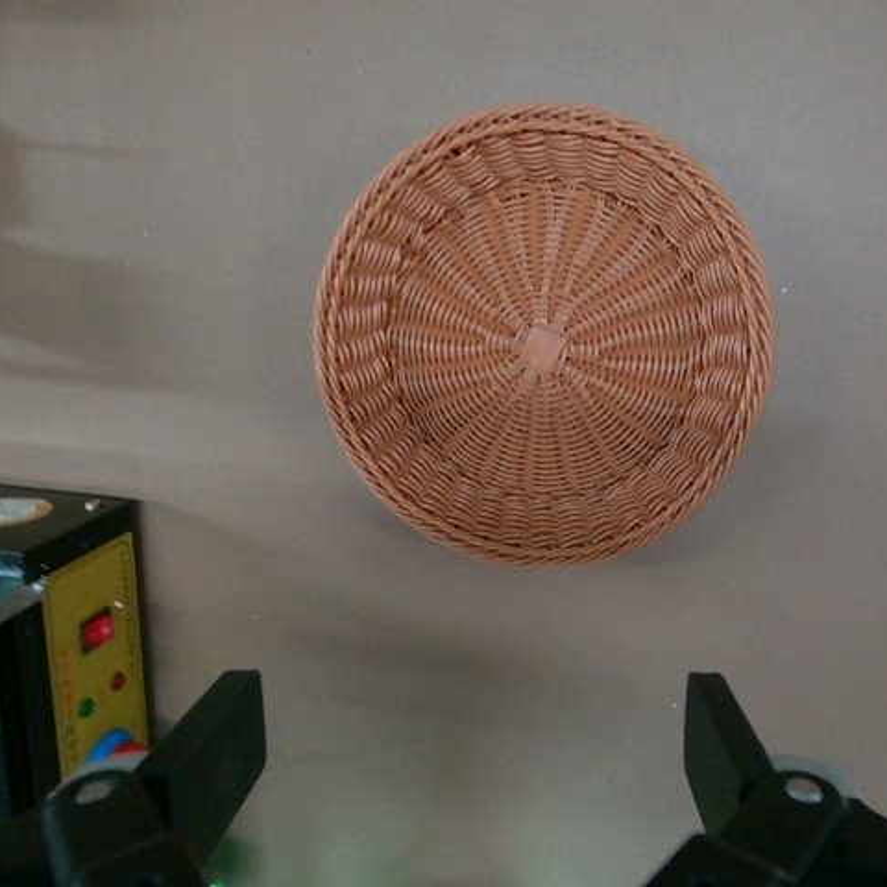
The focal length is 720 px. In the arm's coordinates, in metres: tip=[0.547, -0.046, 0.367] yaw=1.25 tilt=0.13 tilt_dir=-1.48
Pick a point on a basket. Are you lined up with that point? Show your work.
Basket: pixel (546, 333)
Spot straight below the gripper: (573, 419)
Error right in the picture ≈ -0.019 m
Error up in the picture ≈ 0.060 m
Picture right, in the arm's axes = (cos(yaw), sin(yaw)) = (cos(1.25), sin(1.25)) = (0.315, 0.949)
Picture up, in the arm's axes = (-sin(yaw), cos(yaw)) = (-0.949, 0.315)
Move = error right × picture right + error up × picture up = -0.019 × (0.315, 0.949) + 0.060 × (-0.949, 0.315) = (-0.063, 0.001) m
Goal = tip + move = (0.547, -0.046) + (-0.063, 0.001) = (0.484, -0.045) m
Distance to move = √((-0.063)² + 0.001²) = 0.063 m
Lined up (within 0.02 m)? 0.063 ≥ 0.02, so no
